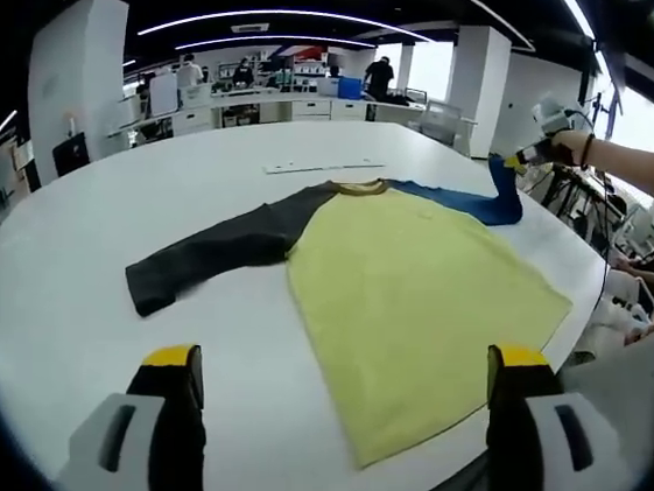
which is deeper the dark grey sleeve at (210, 254) or the thin white strip at (325, 166)
The thin white strip is deeper.
How much extra distance from the camera does the blue sleeve at (462, 201) have compared with pixel (527, 149)? A rough figure will do.
Approximately 13 centimetres.
Tell me which of pixel (267, 62) and pixel (496, 310) is more distant from the lens.
pixel (267, 62)
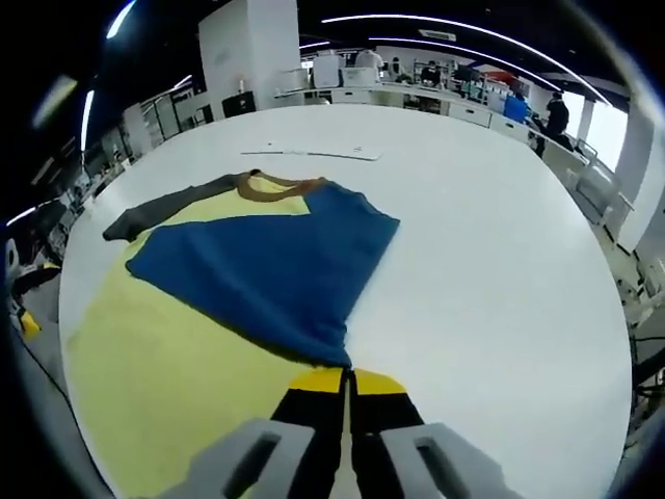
which is deeper the strip at (312, 152) or pixel (444, 399)
The strip at (312, 152) is deeper.
How much extra distance from the camera does the blue sleeve at (265, 265) have compared with pixel (380, 384)? A rough figure will do.
Approximately 8 centimetres.
Tell me which of pixel (266, 102) and pixel (239, 151) is more distant from the lens.
pixel (266, 102)
